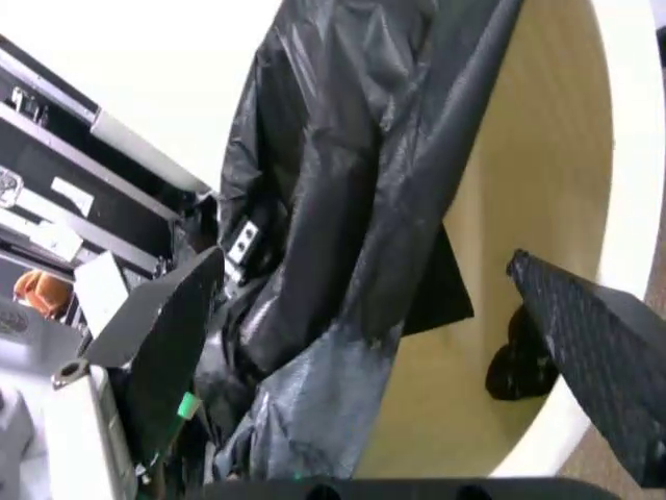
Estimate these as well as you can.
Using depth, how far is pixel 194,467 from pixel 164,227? around 0.635 metres
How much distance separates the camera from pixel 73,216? around 1.016 metres
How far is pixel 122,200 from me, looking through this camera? around 1.109 metres
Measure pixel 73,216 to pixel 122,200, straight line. around 0.139 metres
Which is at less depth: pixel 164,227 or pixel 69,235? pixel 69,235
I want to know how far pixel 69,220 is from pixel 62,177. around 0.098 metres
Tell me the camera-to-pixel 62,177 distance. around 1.009 metres
